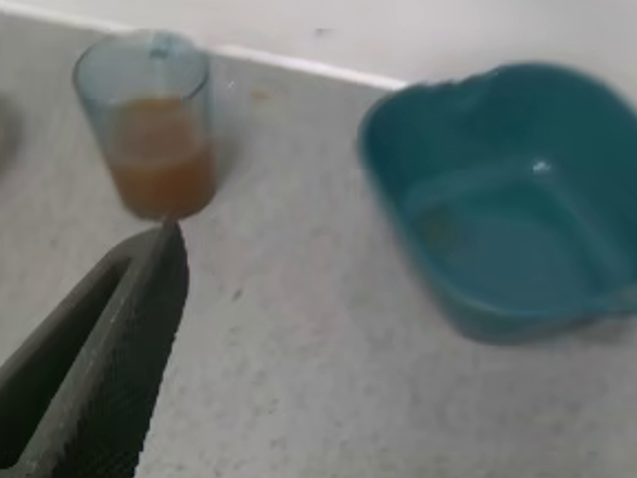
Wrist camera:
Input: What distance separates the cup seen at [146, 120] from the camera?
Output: 45.8 centimetres from the camera.
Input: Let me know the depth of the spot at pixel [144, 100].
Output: Somewhere near 51.7 centimetres.
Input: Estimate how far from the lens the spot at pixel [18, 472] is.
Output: 7.6 centimetres.
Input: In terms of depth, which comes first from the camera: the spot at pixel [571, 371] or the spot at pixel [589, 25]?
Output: The spot at pixel [571, 371] is closer to the camera.
